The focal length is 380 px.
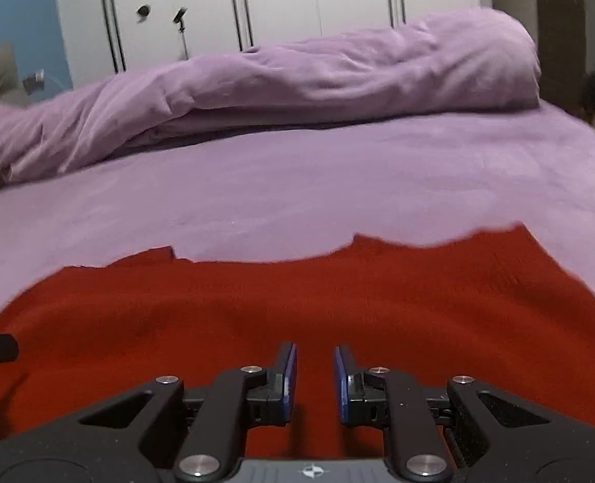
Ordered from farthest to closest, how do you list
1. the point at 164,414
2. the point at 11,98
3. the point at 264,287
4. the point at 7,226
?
the point at 11,98
the point at 7,226
the point at 264,287
the point at 164,414

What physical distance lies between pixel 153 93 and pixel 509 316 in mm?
744

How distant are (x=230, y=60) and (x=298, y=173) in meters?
0.371

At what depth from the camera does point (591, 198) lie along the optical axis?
31.0 centimetres

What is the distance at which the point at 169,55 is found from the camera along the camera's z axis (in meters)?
1.917

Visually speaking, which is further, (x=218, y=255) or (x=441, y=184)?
(x=441, y=184)

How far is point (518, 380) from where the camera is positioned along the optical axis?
0.162 metres

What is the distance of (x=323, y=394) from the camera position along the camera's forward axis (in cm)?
16.2

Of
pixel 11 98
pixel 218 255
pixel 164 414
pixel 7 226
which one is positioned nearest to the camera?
pixel 164 414

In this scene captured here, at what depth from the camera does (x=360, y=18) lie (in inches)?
67.35

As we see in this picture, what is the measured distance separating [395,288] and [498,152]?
32.0cm

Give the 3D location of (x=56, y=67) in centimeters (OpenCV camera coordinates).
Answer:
(-150.6, -110.3, 187.3)

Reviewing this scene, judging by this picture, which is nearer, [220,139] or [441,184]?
[441,184]

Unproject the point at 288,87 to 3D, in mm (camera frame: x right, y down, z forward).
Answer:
(-18, -275, 646)

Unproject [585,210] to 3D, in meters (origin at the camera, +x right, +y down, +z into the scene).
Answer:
(0.277, -0.034, 0.294)

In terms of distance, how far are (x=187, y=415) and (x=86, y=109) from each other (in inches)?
35.39

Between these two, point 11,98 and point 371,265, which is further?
point 11,98

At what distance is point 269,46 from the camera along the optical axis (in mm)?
721

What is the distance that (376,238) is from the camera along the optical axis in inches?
11.42

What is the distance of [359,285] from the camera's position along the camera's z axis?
254mm

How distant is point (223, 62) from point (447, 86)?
1.392 ft

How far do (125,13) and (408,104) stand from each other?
1995 millimetres

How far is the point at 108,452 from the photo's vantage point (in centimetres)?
5.4
